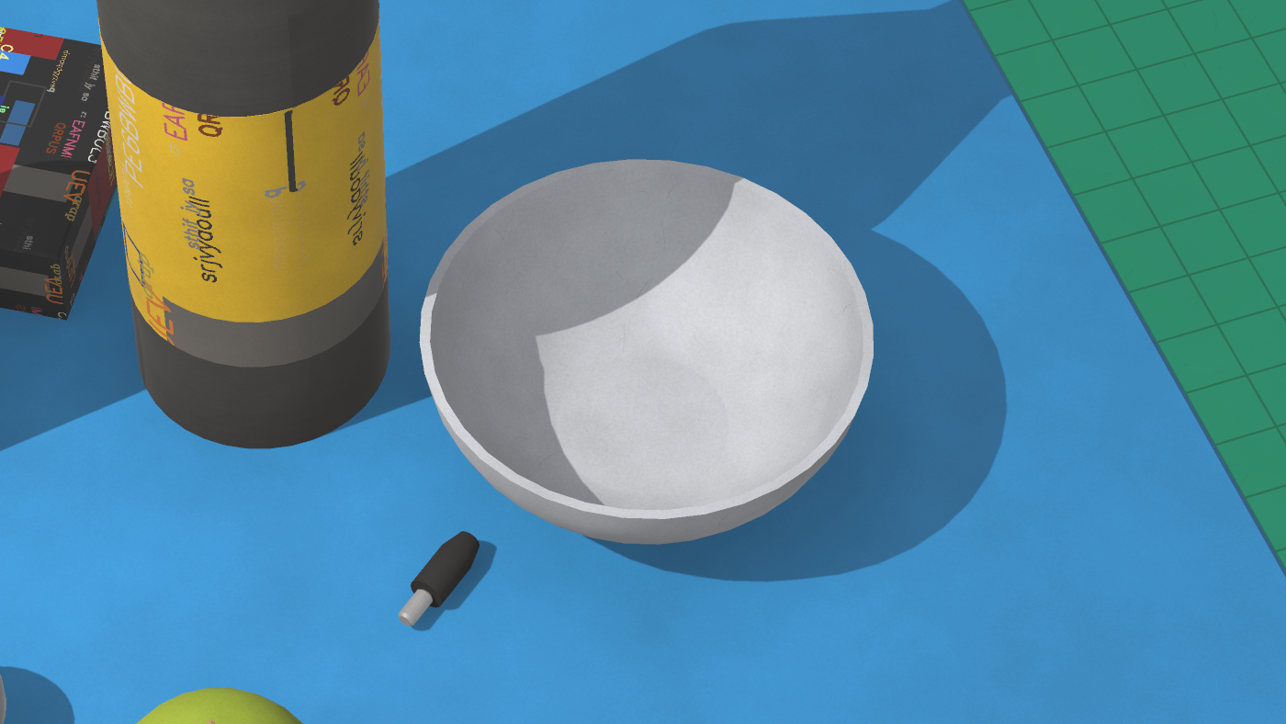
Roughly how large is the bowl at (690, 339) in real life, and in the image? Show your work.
Actual size: about 13.0 cm
Endpoints: (435, 403), (865, 296)
Size in the image = sqrt((865 - 435)^2 + (403 - 296)^2) = 443 px
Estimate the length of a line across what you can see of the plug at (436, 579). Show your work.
Actual size: about 3.4 cm
Endpoints: (402, 623), (472, 535)
Size in the image = sqrt((472 - 402)^2 + (623 - 535)^2) = 112 px
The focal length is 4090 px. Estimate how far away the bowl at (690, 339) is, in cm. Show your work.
Distance from the camera = focal length * actual size / size in the image = 4090 * 13.0 / 443 = 120.0 cm
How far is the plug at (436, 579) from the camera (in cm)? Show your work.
Distance from the camera = focal length * actual size / size in the image = 4090 * 3.4 / 112 = 124.2 cm
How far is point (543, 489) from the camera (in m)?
1.143
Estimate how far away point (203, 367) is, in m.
1.181
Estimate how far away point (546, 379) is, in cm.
122.0
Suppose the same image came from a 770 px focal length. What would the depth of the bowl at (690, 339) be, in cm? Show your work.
Distance from the camera = focal length * actual size / size in the image = 770 * 13.0 / 443 = 22.6 cm
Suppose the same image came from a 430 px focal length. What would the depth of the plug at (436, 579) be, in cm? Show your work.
Distance from the camera = focal length * actual size / size in the image = 430 * 3.4 / 112 = 13.1 cm
